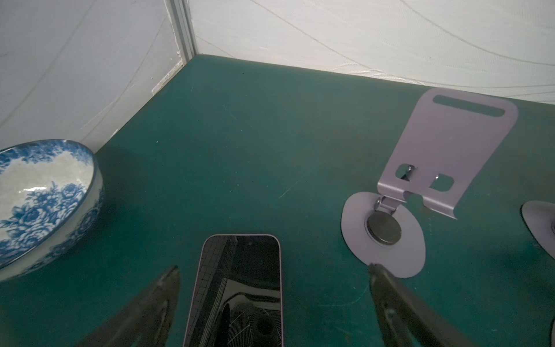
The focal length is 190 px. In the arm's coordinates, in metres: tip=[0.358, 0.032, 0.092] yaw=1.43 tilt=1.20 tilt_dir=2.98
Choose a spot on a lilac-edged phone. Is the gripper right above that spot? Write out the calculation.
Lilac-edged phone: at (240, 288)
Where the gripper would land: (270, 305)
Gap right in the image ≈ -0.025 m
Gap up in the image ≈ 0.012 m
Image right, in the arm's axes = (cos(yaw), sin(yaw)) = (cos(1.43), sin(1.43)) = (0.140, 0.990)
Image up, in the arm's axes = (-sin(yaw), cos(yaw)) = (-0.990, 0.140)
Move = gap right × image right + gap up × image up = -0.025 × (0.140, 0.990) + 0.012 × (-0.990, 0.140) = (-0.015, -0.023) m
New position = tip + move = (0.358, 0.032) + (-0.015, -0.023) = (0.343, 0.009) m
Length of the move = √((-0.015)² + (-0.023)²) = 0.027 m
Lined up (within 0.02 m)? 0.027 ≥ 0.02, so no
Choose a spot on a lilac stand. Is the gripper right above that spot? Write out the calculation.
Lilac stand: at (420, 180)
Where the gripper would land: (270, 305)
Gap right in the image ≈ 0.118 m
Gap up in the image ≈ 0.071 m
Image right, in the arm's axes = (cos(yaw), sin(yaw)) = (cos(1.43), sin(1.43)) = (0.140, 0.990)
Image up, in the arm's axes = (-sin(yaw), cos(yaw)) = (-0.990, 0.140)
Move = gap right × image right + gap up × image up = 0.118 × (0.140, 0.990) + 0.071 × (-0.990, 0.140) = (-0.054, 0.127) m
New position = tip + move = (0.358, 0.032) + (-0.054, 0.127) = (0.304, 0.159) m
Length of the move = √((-0.054)² + 0.127²) = 0.138 m
Lined up (within 0.02 m)? 0.138 ≥ 0.02, so no
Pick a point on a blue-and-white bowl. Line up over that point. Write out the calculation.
Blue-and-white bowl: at (45, 195)
Where the gripper would land: (270, 305)
Gap right in the image ≈ -0.229 m
Gap up in the image ≈ 0.086 m
Image right, in the arm's axes = (cos(yaw), sin(yaw)) = (cos(1.43), sin(1.43)) = (0.140, 0.990)
Image up, in the arm's axes = (-sin(yaw), cos(yaw)) = (-0.990, 0.140)
Move = gap right × image right + gap up × image up = -0.229 × (0.140, 0.990) + 0.086 × (-0.990, 0.140) = (-0.117, -0.215) m
New position = tip + move = (0.358, 0.032) + (-0.117, -0.215) = (0.241, -0.183) m
Length of the move = √((-0.117)² + (-0.215)²) = 0.245 m
Lined up before moving (within 0.02 m)? 0.245 ≥ 0.02, so no
